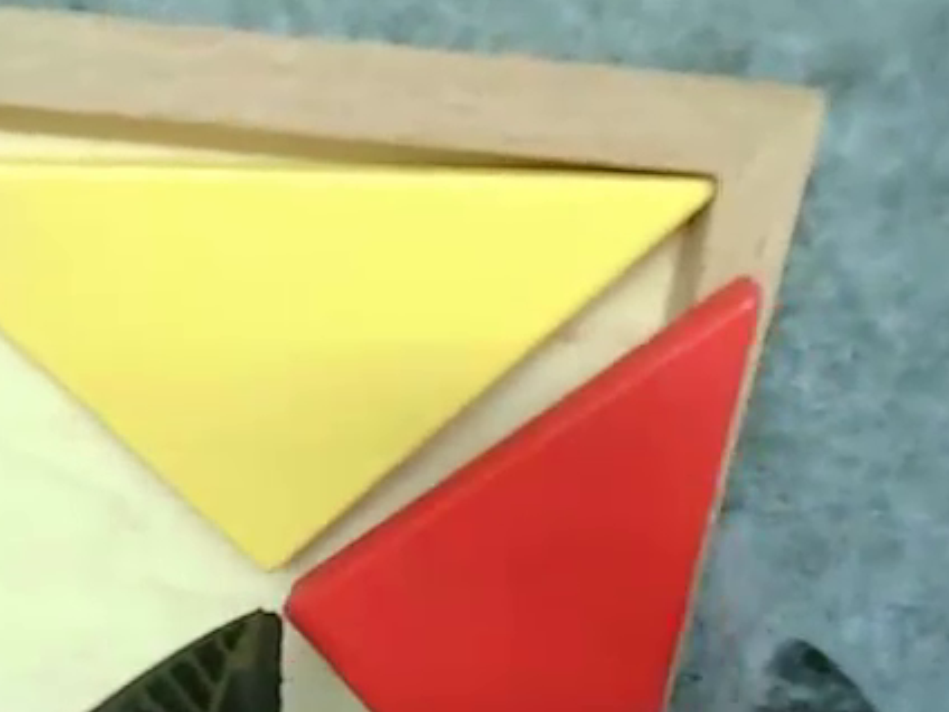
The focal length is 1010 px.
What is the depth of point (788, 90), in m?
0.10
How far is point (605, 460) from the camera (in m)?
0.11
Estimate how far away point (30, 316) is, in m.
0.12
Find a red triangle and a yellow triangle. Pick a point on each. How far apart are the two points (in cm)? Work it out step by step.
Red triangle: at (502, 621), depth ≈ 12.3 cm
Yellow triangle: at (274, 330), depth ≈ 11.5 cm
Gap in the image plane ≈ 4.4 cm
Depth gap = 12.3 − 11.5 = 0.8 cm
Distance = √(gap in the image plane² + depth gap²) = √(4.4² + 0.8²) = 4.5 cm
